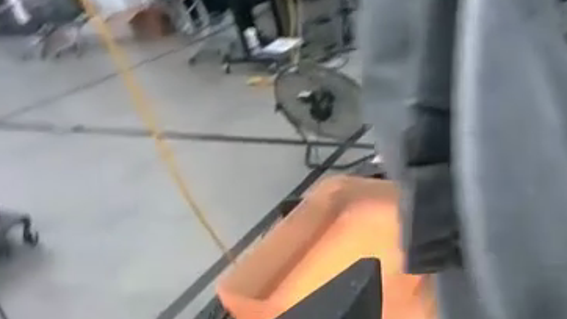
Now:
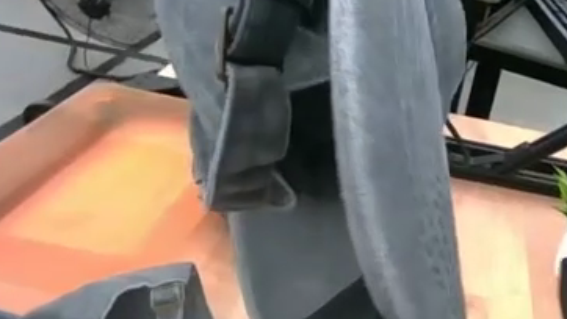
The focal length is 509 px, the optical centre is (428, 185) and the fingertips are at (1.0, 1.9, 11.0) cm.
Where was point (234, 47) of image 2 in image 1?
[413, 156]
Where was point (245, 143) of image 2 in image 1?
[425, 224]
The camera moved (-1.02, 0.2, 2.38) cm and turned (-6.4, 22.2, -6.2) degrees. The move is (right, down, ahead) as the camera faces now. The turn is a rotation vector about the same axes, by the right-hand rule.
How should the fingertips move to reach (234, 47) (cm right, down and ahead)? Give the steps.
Match in image 1: (413, 156)
Lens distortion: small
Without the rotation = (413, 156) rotated by (6.4, -22.2, 6.2) degrees = (208, 79)
Disparity in y = 79 - 47 = 32 px
Pixels from centre = 79 - 185 = -106 px
Depth = (focal length * move down - pixels from centre * move ahead) / disparity = (509 * 0.2 - (-106) * 2.38) / 32 = (101.8 - (-252.28)) / 32 = 354.08 / 32 = 11.1 cm
Right of the camera = (x - centre x) * depth / focal length = (234 - 428) * 11.1 / 509 = -4.2 cm
Down from the camera = (y - centre y) * depth / focal length = (47 - 185) * 11.1 / 509 = -3.0 cm
Offset = (right, down, depth) - fingertips = (-4.2, -3.0, 11.1) - (1.0, 1.9, 11.0) = (-5.2, -4.9, 0.1) cm
Would closing now pinch that exact spot? no
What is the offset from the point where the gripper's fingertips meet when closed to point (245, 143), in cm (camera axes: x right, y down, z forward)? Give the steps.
Match in image 1: (425, 224)
Lens distortion: too large to triangulate
Depth by eye: about 12.8 cm
Right of the camera = (x - centre x) * depth / focal length = (245 - 428) * 12.8 / 509 = -4.6 cm
Down from the camera = (y - centre y) * depth / focal length = (143 - 185) * 12.8 / 509 = -1.1 cm
Offset = (right, down, depth) - fingertips = (-4.6, -1.1, 12.8) - (1.0, 1.9, 11.0) = (-5.6, -3.0, 1.8) cm
Would closing now pinch that exact spot? no
